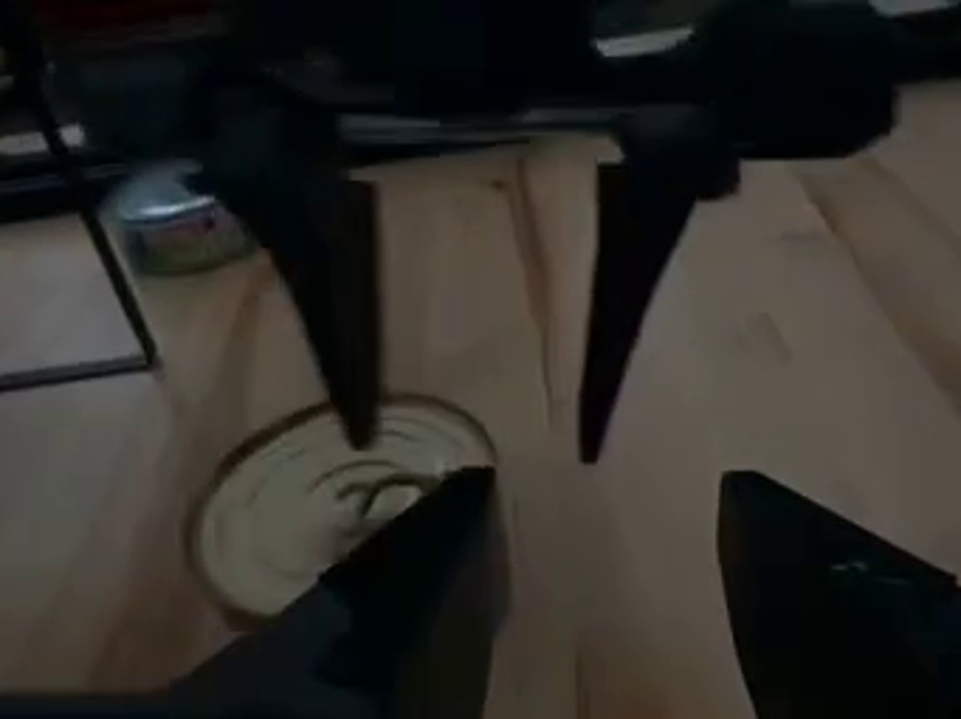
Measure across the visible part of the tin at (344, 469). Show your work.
Physical span ~ 10.4 cm
Opposite edges: (197, 571), (440, 403)
Apparent span = sqrt((440 - 197)**2 + (571 - 403)**2) = 295 px
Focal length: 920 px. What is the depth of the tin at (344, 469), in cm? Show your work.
Depth = focal length * physical span / apparent span = 920 * 10.4 / 295 = 32.4 cm
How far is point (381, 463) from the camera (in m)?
0.321
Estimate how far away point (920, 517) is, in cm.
26.7
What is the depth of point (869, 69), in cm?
17.7
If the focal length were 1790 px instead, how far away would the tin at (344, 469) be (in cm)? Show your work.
Depth = focal length * physical span / apparent span = 1790 * 10.4 / 295 = 63.1 cm
